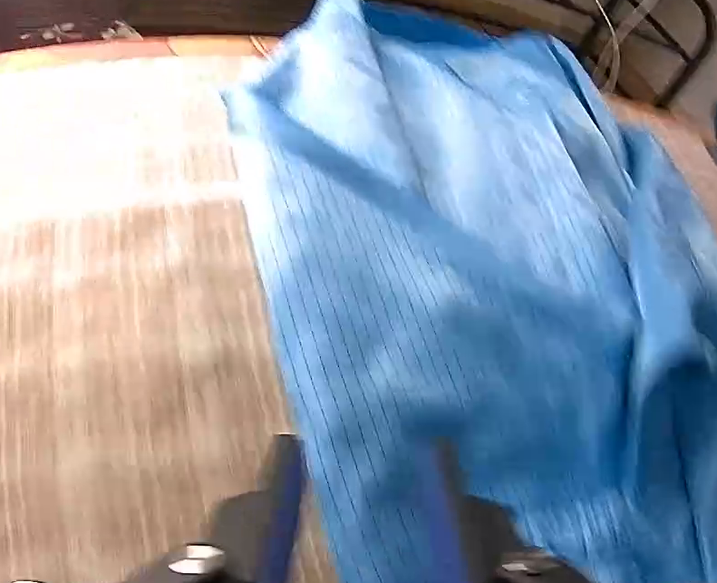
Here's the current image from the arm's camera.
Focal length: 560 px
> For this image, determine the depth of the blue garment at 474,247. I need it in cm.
22.6 centimeters
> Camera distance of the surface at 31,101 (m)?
0.239 meters
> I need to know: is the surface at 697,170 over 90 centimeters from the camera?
No
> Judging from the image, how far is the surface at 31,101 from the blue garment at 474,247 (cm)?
23.2 centimeters
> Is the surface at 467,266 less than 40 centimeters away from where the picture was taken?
Yes
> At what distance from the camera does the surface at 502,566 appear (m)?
0.077 meters
